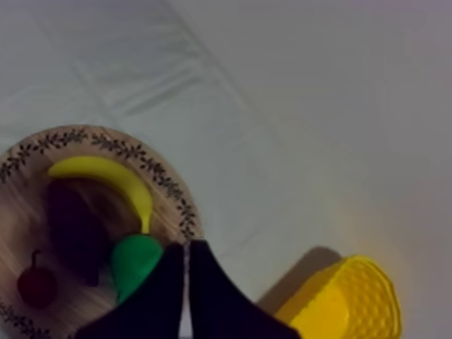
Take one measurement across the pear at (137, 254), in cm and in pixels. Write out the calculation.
True size ~ 6.6 cm
Edge pixels: (113, 279), (154, 239)
Size in pixels = sqrt((154 - 113)**2 + (279 - 239)**2) = 57 px
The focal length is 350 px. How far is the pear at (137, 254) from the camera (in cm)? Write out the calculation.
Distance = focal length * true size / size in pixels = 350 * 6.6 / 57 = 40.5 cm
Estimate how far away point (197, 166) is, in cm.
50.1
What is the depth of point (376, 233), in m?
0.508
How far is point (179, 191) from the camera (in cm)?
47.0
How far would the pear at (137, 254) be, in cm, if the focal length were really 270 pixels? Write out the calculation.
Distance = focal length * true size / size in pixels = 270 * 6.6 / 57 = 31.3 cm
